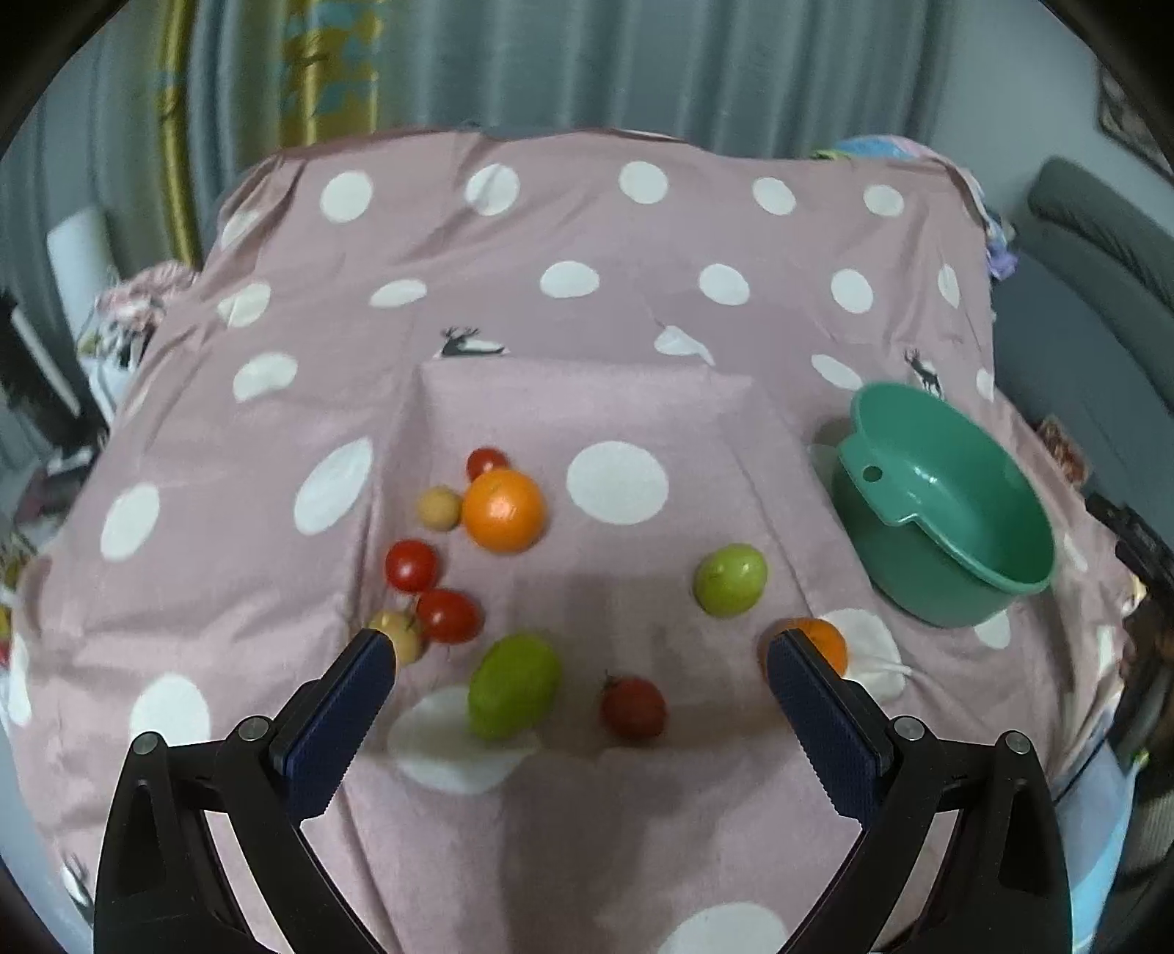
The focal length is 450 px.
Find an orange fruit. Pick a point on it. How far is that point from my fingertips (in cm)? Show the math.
Where the fingertips would meet: pixel (582, 618), depth ≈ 13.1 cm
Orange fruit: pixel (503, 511), depth ≈ 23.4 cm
Ahead = object depth − fingertip depth = 23.4 − 13.1 = 10.3 cm
Right of the fingertips ≈ -4.2 cm
Down from the fingertips ≈ -2.9 cm
Straight-line distance = √(ahead² + right² + down²) = √(10.3² + (-4.2)² + (-2.9)²) = 11.5 cm
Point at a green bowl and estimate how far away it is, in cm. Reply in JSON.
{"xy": [943, 518], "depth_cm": 30.5}
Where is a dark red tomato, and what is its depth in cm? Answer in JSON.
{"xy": [446, 614], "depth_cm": 20.0}
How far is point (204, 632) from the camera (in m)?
0.179
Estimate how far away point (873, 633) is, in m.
0.201
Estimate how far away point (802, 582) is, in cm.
24.0
